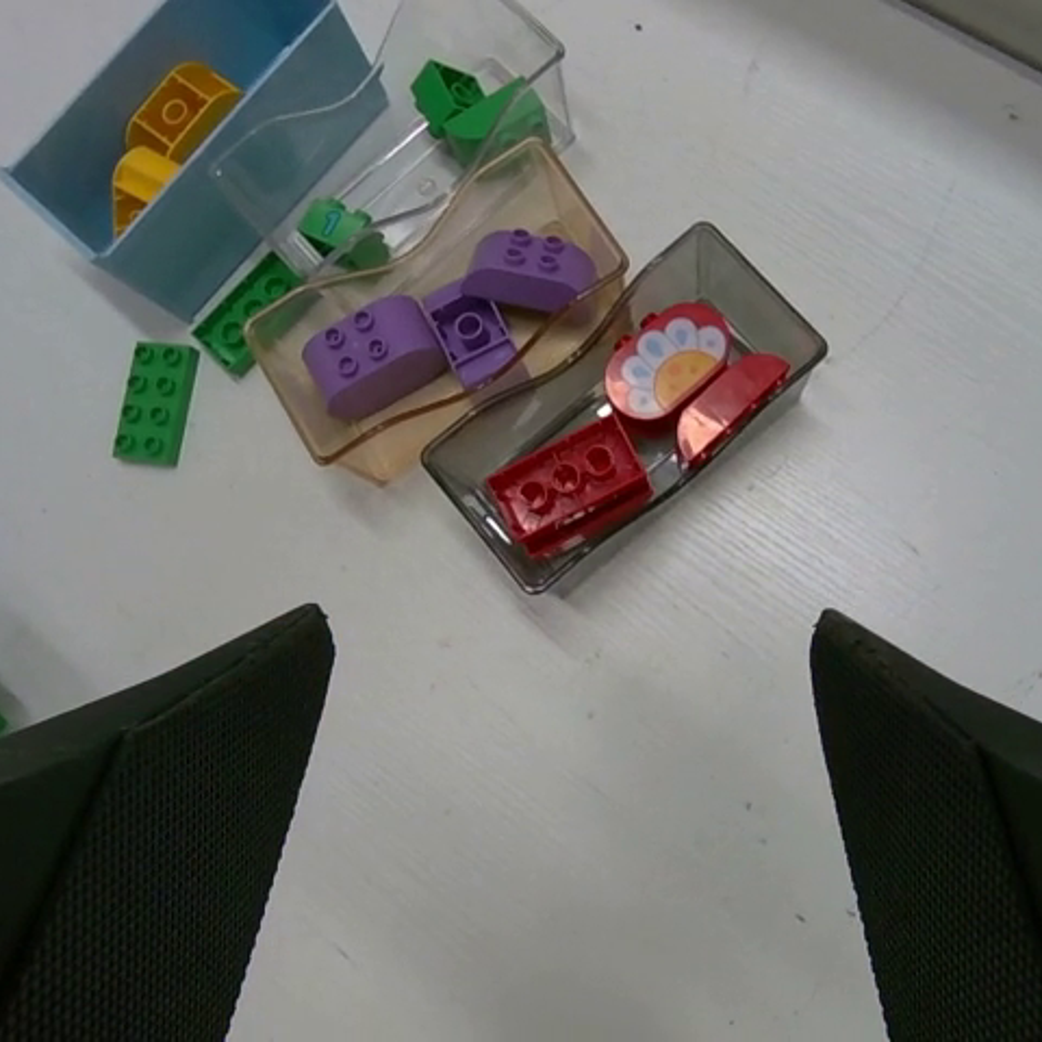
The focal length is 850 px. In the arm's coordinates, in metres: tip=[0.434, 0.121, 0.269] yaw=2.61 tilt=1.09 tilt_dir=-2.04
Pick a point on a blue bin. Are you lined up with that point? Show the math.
Blue bin: at (61, 174)
Spot straight below the gripper: (651, 678)
Gap right in the image ≈ -0.290 m
Gap up in the image ≈ 0.242 m
Image right, in the arm's axes = (cos(yaw), sin(yaw)) = (cos(2.61), sin(2.61)) = (-0.862, 0.507)
Image up, in the arm's axes = (-sin(yaw), cos(yaw)) = (-0.507, -0.862)
Move = gap right × image right + gap up × image up = -0.290 × (-0.862, 0.507) + 0.242 × (-0.507, -0.862) = (0.127, -0.356) m
New position = tip + move = (0.434, 0.121) + (0.127, -0.356) = (0.561, -0.235) m
Distance to move = √(0.127² + (-0.356)²) = 0.378 m
Lined up (within 0.02 m)? 0.378 ≥ 0.02, so no
